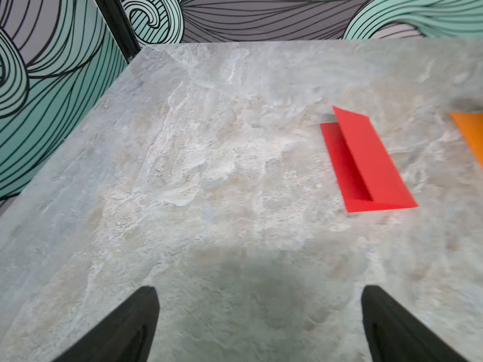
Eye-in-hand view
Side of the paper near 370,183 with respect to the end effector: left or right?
Right
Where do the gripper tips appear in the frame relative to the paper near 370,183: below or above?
Below
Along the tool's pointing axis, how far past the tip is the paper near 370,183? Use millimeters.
117 millimeters
